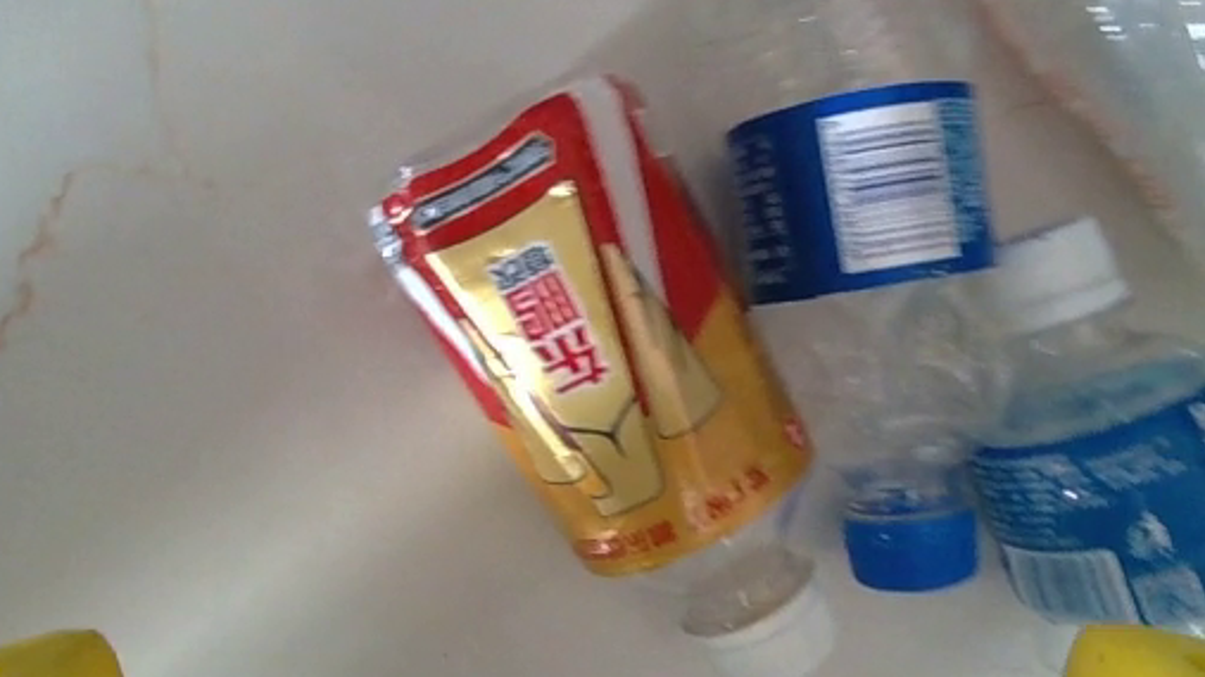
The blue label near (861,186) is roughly 5.1 cm across.
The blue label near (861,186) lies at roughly 19.4 cm from the camera.
